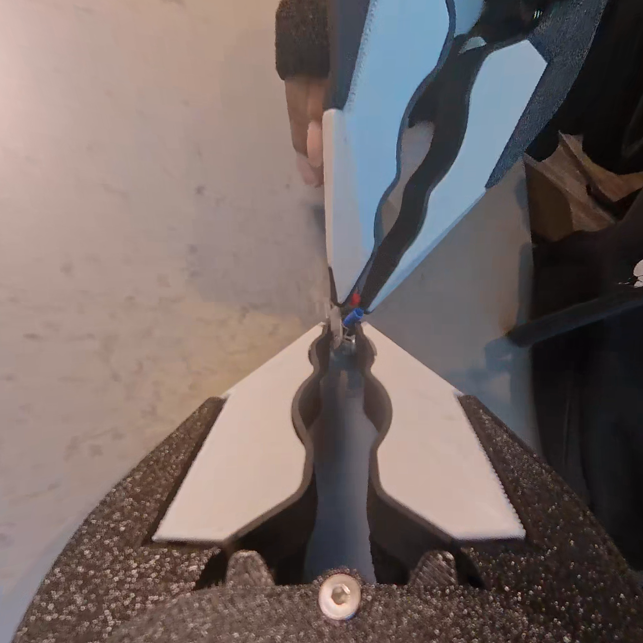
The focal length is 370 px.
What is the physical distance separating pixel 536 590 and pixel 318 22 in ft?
0.524

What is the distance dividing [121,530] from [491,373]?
0.197 m

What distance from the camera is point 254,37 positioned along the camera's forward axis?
8.23 inches

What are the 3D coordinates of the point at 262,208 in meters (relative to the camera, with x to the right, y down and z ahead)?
(-0.025, -0.048, 0.174)

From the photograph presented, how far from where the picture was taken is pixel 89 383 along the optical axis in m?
0.120

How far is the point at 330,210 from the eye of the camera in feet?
0.435

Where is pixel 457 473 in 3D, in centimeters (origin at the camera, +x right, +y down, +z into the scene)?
(2.8, 3.2, 7.0)

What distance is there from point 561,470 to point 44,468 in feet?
0.767

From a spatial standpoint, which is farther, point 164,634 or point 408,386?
point 408,386

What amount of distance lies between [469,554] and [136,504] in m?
0.061

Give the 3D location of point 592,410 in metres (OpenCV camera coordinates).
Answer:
(0.149, 0.050, 0.184)

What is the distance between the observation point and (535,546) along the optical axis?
5.5cm

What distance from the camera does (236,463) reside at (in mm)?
76

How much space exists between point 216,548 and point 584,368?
22.3 cm

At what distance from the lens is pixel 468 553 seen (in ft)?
0.182

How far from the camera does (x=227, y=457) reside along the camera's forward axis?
0.254 feet

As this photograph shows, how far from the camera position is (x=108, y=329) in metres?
0.128

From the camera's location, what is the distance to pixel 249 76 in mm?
198

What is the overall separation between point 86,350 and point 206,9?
0.574 feet
